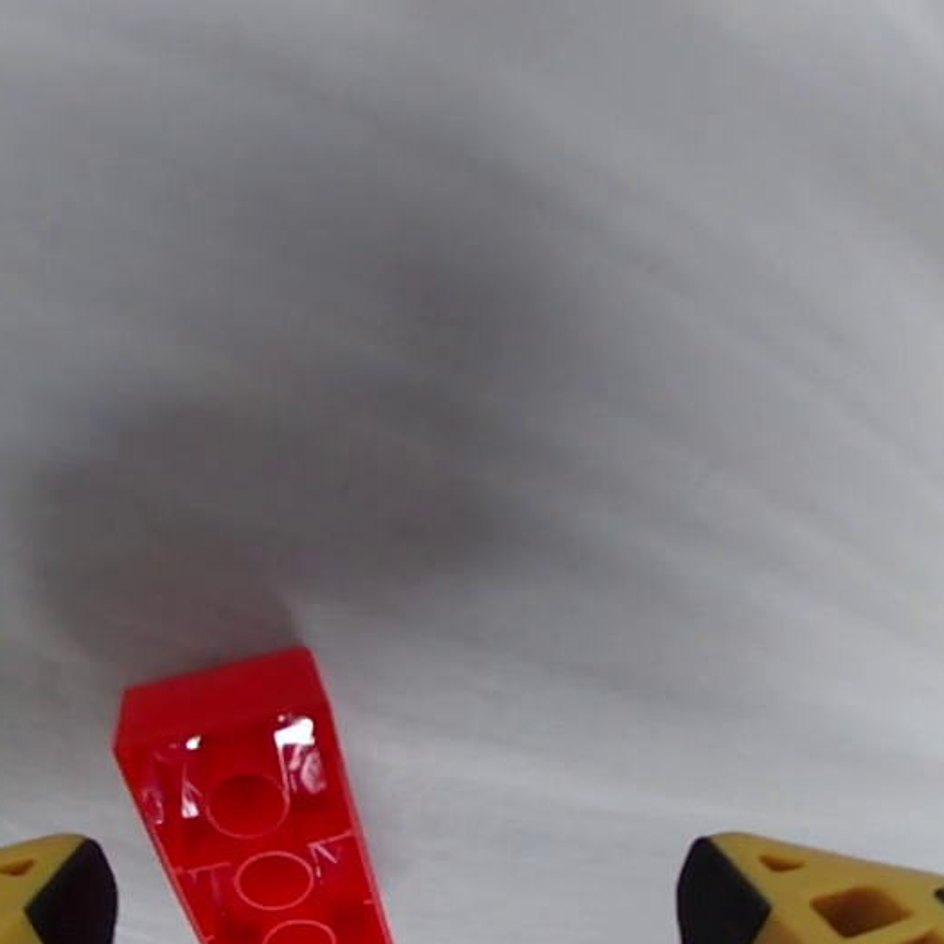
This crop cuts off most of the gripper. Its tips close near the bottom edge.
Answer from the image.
- Given the gripper's current pointing direction, how far ahead of the fingertips is the red lego near (256, 828) in centimeters?
= 1.2
- Determine the left-right offset of the red lego near (256, 828) from the fingertips. (in centimeters) Positive means left.
= 1.8
